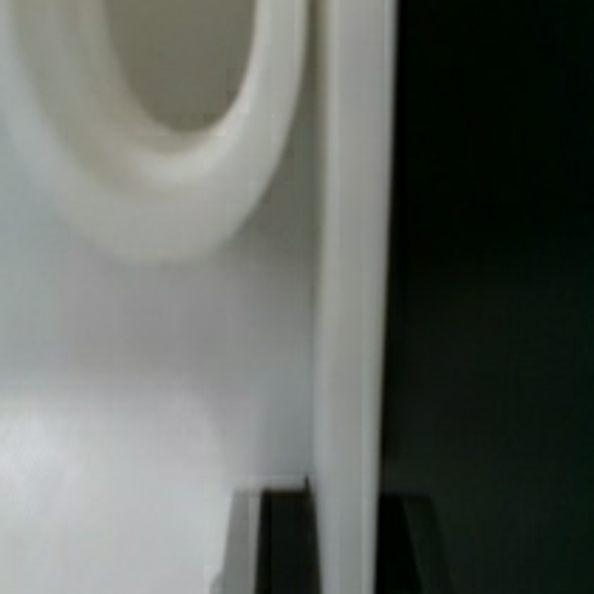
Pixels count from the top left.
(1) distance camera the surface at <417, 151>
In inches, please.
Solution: around 3.2 inches
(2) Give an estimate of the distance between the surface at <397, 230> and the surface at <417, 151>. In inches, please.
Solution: around 0.4 inches
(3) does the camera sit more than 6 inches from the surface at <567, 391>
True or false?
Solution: false
